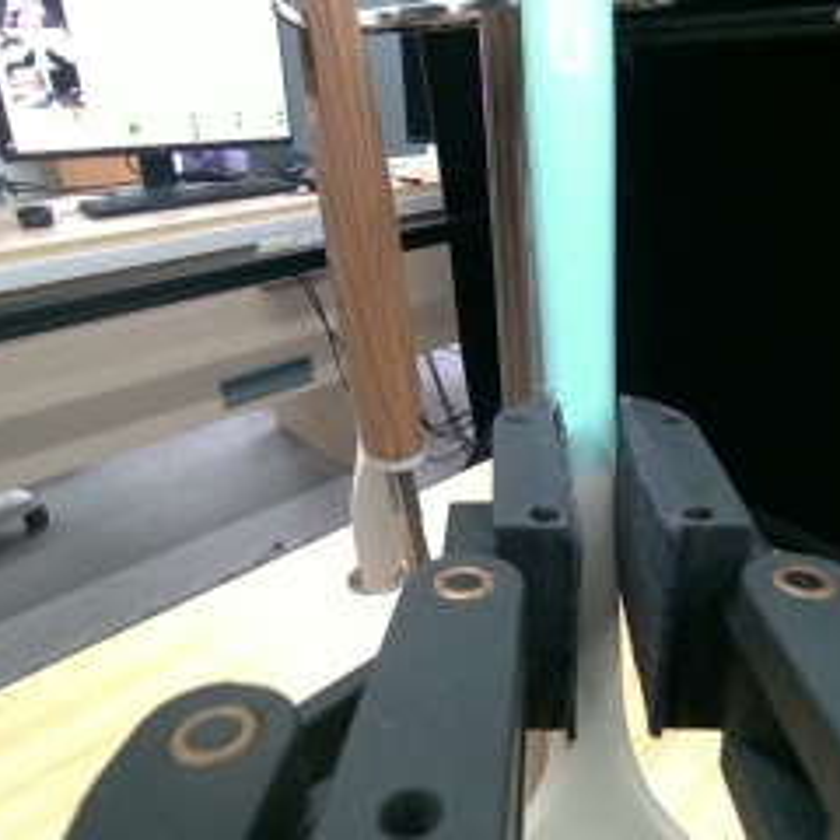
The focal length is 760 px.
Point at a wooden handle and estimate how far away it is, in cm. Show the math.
Position in the image: (355, 197)
Edge pixels: (328, 237), (397, 227)
Span in pixels = sqrt((397 - 328)^2 + (237 - 227)^2) = 70 px
Actual span: about 1.7 cm
Distance from the camera = focal length * actual span / span in pixels = 760 * 1.7 / 70 = 18.5 cm
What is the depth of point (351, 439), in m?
1.955
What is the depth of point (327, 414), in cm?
202.2
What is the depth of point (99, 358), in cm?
138.9
